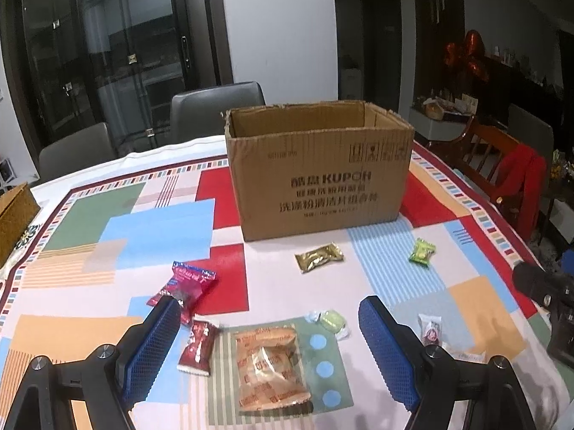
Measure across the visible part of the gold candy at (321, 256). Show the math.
True size ≈ 5.9 cm
Edges: (298, 264), (340, 250)
Apparent size = √((340 - 298)² + (264 - 250)²) = 44 px
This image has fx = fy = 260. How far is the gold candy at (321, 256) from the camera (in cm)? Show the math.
Depth = focal length × true size / apparent size = 260 × 5.9 / 44 = 34.9 cm
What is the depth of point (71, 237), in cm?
42.2
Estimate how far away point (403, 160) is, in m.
0.297
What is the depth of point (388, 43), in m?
2.213
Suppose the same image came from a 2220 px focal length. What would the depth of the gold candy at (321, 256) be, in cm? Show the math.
Depth = focal length × true size / apparent size = 2220 × 5.9 / 44 = 297.7 cm
